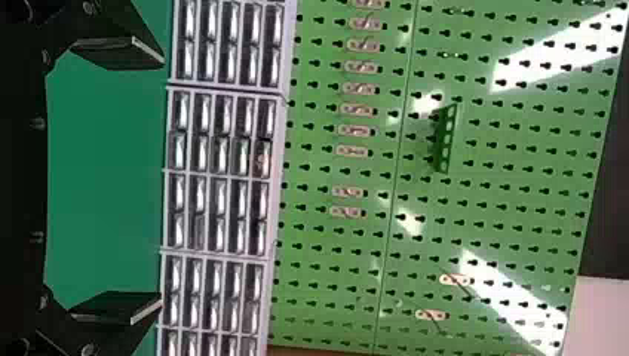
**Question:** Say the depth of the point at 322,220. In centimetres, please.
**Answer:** 80.3 cm from the camera.

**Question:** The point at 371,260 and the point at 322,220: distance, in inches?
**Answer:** Somewhere around 6.4 in.

